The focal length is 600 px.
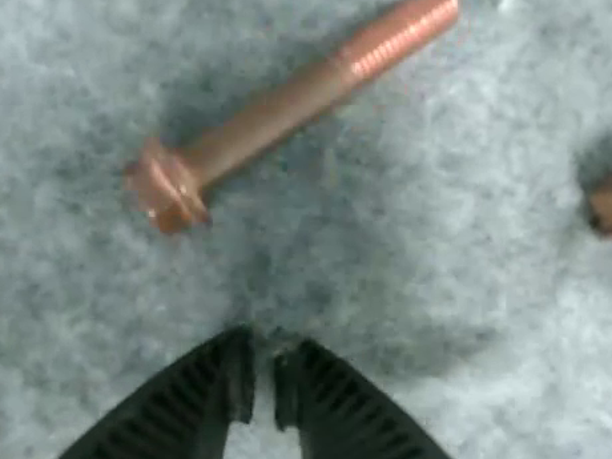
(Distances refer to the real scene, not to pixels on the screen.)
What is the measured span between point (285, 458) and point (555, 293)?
0.063m

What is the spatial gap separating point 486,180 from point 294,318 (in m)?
0.047

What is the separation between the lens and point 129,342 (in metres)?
0.114

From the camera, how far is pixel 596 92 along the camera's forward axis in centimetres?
12.4

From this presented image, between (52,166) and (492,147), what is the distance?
0.283 feet

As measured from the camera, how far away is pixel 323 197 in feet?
0.388

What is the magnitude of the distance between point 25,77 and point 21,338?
49 millimetres

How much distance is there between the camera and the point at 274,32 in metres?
0.119

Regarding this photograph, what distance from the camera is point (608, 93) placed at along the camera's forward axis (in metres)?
0.124

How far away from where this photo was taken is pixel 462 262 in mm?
120

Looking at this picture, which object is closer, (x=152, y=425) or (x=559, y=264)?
(x=152, y=425)

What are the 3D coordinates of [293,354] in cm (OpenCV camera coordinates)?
(-0.2, 2.4, 11.4)

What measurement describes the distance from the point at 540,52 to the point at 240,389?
0.089m

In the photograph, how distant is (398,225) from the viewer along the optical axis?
0.391ft

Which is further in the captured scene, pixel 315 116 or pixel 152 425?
pixel 315 116

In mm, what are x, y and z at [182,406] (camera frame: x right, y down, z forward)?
(-20, 29, 98)

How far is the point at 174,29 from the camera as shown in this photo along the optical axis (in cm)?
11.7

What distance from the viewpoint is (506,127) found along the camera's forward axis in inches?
4.80

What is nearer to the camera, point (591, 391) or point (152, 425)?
point (152, 425)

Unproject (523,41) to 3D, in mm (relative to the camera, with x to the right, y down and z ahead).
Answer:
(44, -38, 123)

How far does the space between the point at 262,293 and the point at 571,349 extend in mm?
63
